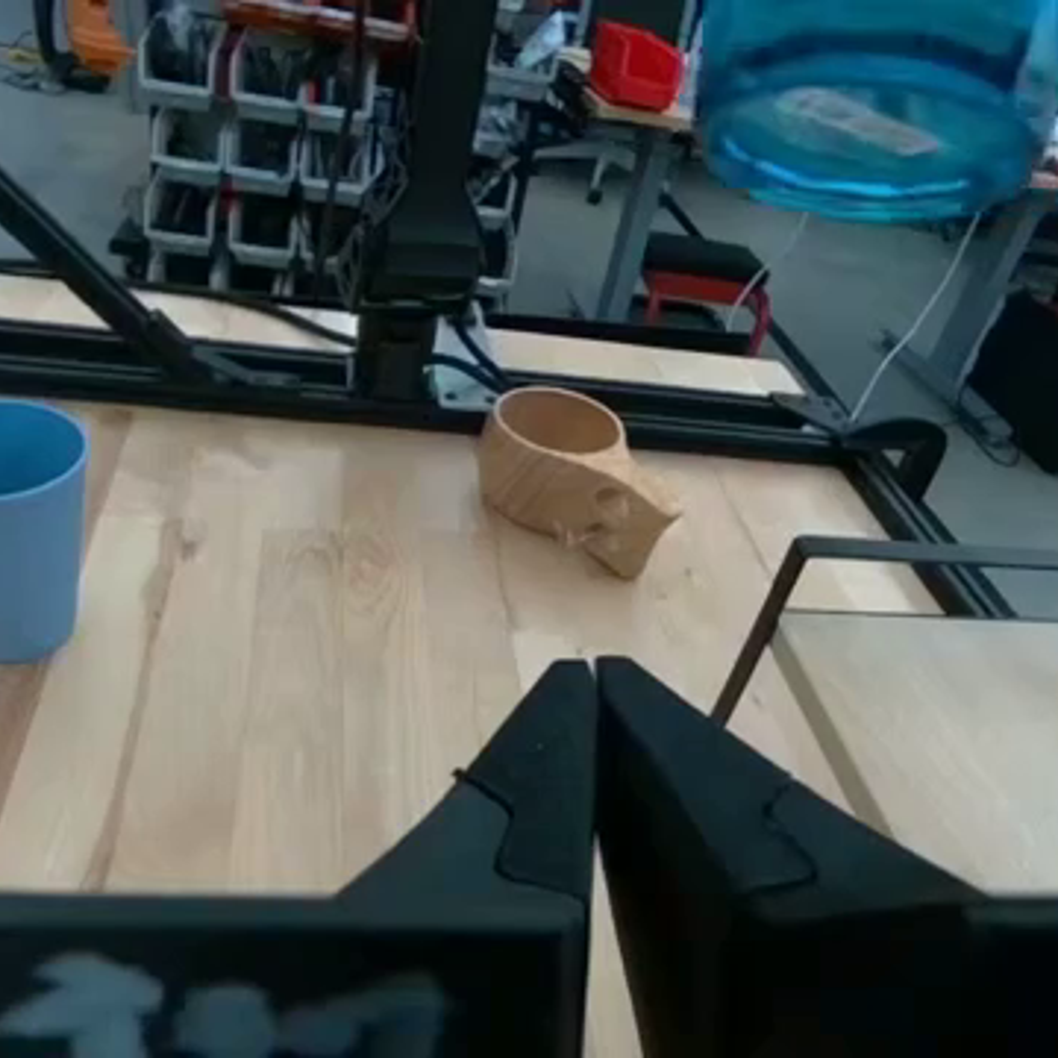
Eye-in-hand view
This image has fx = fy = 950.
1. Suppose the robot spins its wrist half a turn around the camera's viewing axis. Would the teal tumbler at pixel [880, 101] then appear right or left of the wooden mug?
Left.
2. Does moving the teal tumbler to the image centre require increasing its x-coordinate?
No.
